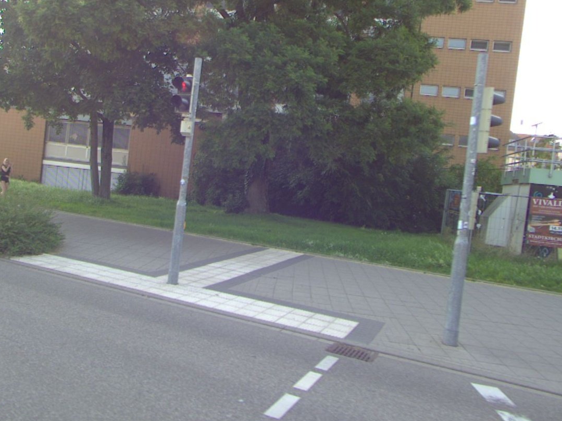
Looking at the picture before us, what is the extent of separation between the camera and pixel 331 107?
16.4 metres

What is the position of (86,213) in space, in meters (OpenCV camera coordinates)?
(-6.48, 0.10, 16.43)

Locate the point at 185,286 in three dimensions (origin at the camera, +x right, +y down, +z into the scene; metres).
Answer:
(-1.52, 1.17, 8.08)

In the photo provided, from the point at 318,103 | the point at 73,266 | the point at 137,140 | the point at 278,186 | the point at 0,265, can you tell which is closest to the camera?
the point at 0,265

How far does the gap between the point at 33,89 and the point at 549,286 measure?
55.5 feet

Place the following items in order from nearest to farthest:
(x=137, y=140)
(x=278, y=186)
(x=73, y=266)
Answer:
(x=73, y=266) < (x=278, y=186) < (x=137, y=140)

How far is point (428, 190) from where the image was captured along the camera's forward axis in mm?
22904

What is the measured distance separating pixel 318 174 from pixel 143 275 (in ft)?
49.0

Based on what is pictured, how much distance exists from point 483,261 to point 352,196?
30.3 ft

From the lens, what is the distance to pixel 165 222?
15.5 metres

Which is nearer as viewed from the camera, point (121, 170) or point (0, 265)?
point (0, 265)

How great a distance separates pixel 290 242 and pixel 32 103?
11.4 m

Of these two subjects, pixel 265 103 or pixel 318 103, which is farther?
pixel 318 103

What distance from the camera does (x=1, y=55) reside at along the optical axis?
18681mm

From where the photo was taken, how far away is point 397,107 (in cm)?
1709

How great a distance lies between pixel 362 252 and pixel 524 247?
4476 millimetres

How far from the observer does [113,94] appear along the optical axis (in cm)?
1473

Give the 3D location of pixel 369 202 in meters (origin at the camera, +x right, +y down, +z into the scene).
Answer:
(3.59, -0.33, 22.12)

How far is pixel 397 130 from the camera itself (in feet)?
54.9

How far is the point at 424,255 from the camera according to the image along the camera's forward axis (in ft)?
44.6

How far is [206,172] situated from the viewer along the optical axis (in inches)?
1055

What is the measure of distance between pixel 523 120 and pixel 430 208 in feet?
24.9
